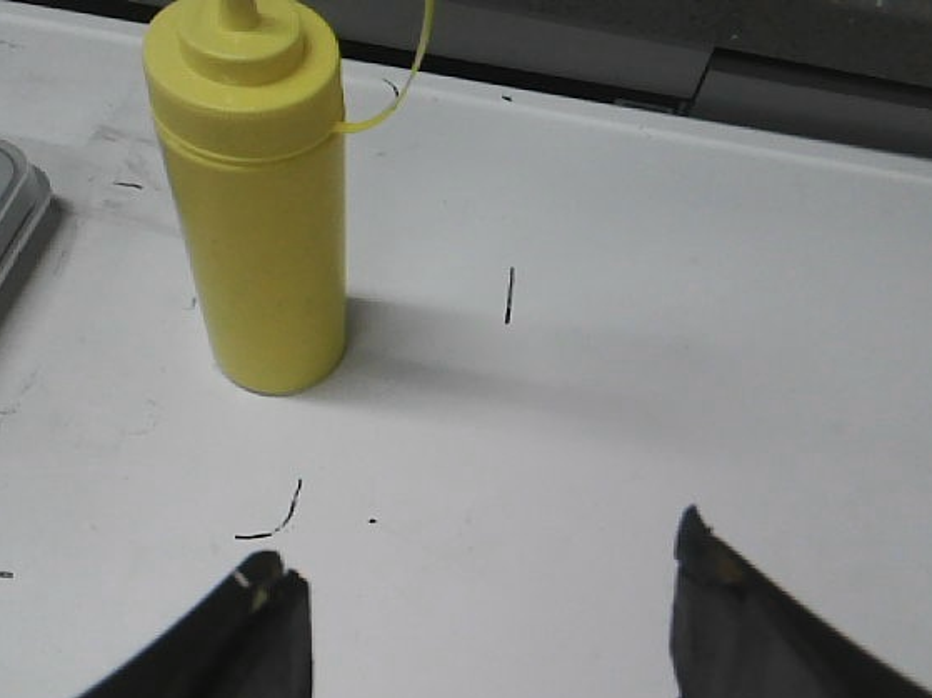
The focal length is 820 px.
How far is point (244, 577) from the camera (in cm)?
10.1
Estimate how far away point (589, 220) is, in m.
0.470
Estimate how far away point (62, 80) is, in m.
0.470
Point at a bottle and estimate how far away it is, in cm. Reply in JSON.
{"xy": [244, 74], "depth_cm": 24.6}
